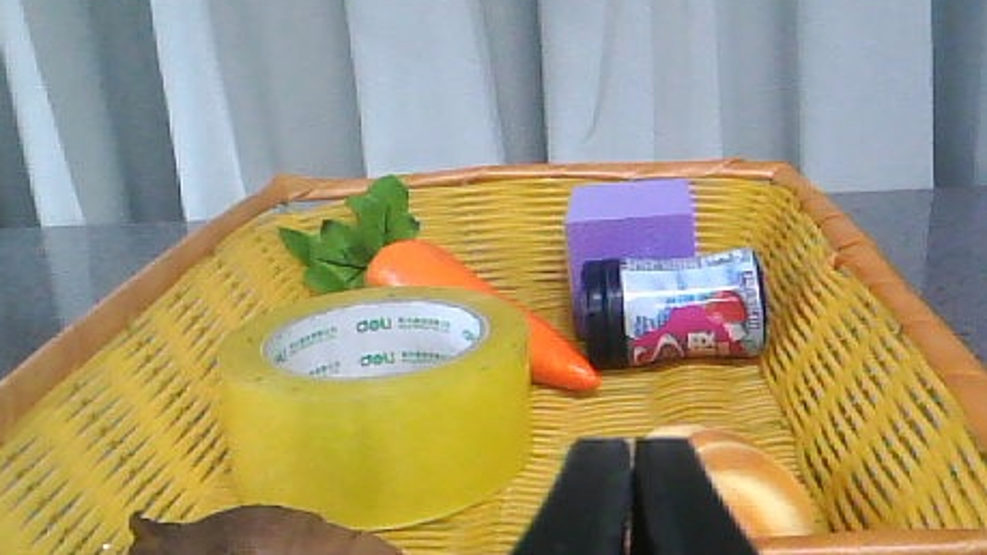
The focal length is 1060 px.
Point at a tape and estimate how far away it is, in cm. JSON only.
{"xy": [375, 411], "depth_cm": 34.1}
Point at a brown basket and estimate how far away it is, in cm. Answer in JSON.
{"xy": [940, 491], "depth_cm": 28.3}
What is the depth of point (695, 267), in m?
0.459
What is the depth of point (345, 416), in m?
0.340
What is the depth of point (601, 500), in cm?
9.6
